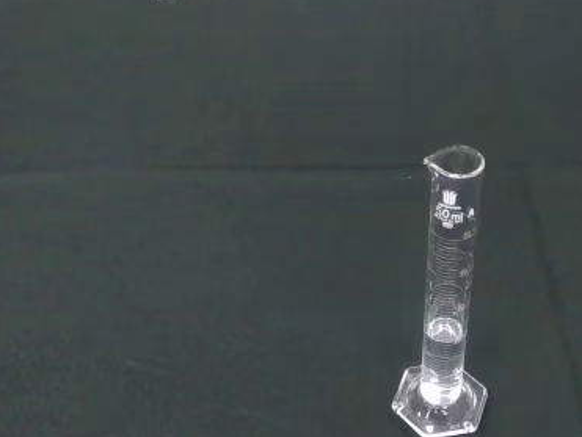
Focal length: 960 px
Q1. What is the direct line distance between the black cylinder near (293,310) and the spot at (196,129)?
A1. I don't see a black cylinder.

Q2. Locate the cylinder with one point.
A2. (451,293)

